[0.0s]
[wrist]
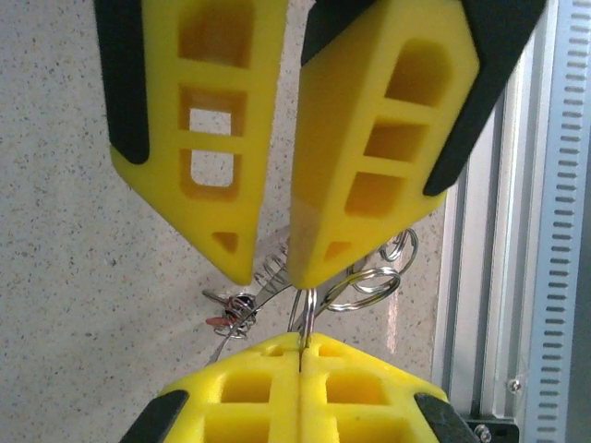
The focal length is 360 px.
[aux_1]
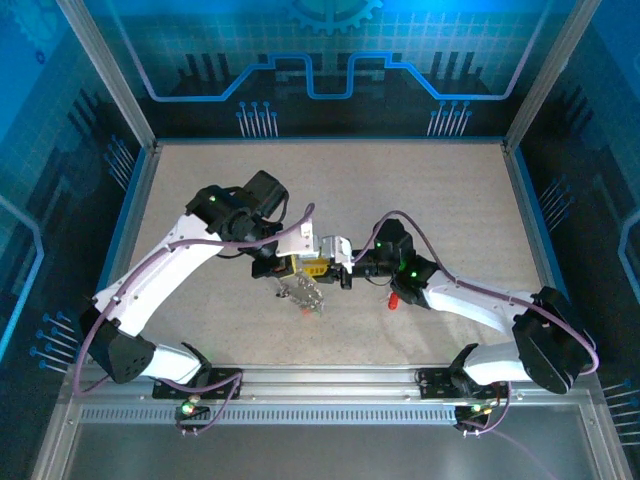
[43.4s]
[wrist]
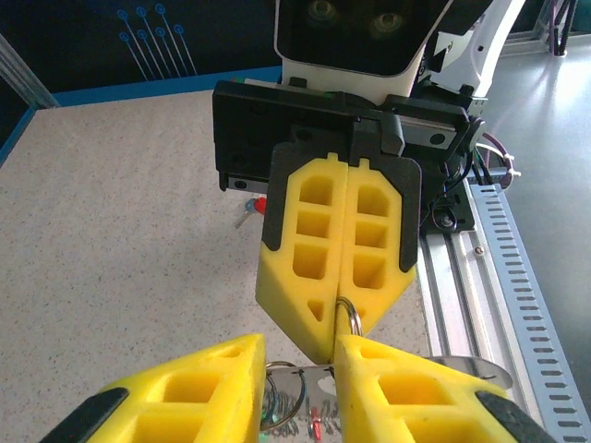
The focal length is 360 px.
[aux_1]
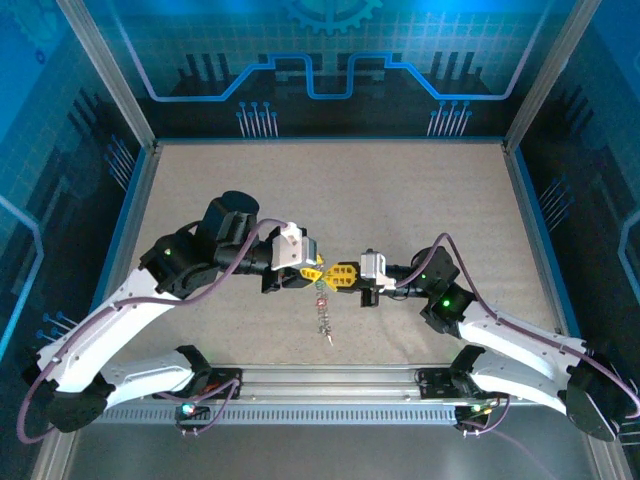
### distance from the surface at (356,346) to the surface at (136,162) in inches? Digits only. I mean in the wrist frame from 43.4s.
24.1

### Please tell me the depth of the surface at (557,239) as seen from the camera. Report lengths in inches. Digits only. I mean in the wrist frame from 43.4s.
16.8

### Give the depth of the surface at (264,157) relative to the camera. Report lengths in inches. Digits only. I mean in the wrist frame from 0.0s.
2.4

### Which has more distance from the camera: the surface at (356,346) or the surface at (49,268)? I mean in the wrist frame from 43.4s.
surface at (49,268)

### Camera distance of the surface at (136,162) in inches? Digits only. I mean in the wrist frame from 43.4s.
24.0

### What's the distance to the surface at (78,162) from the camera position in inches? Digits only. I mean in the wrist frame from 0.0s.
11.8

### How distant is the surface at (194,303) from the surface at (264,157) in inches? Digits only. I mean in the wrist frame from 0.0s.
10.6

